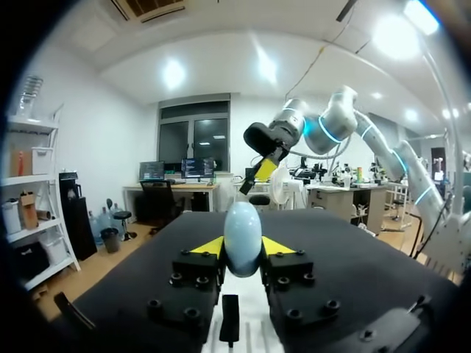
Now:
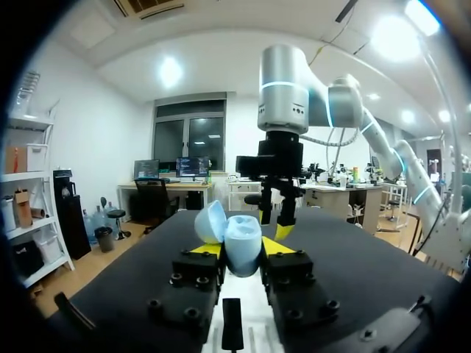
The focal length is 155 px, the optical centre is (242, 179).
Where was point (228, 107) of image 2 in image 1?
[232, 108]
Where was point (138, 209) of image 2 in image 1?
[144, 210]
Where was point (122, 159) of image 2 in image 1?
[127, 161]
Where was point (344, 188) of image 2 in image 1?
[348, 188]
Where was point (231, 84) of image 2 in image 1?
[235, 85]
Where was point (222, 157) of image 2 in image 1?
[227, 157]
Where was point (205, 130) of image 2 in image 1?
[210, 131]
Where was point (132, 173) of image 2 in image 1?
[137, 174]
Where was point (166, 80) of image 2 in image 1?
[170, 82]
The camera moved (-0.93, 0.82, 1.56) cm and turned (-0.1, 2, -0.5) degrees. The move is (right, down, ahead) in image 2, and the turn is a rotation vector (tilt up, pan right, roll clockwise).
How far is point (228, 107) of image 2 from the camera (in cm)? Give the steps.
In image 1: (232, 108)
Lens distortion: too large to triangulate
Depth ≈ 273.9 cm
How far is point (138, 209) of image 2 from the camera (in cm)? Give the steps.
In image 1: (144, 210)
Lens distortion: too large to triangulate
Depth ≈ 229.5 cm
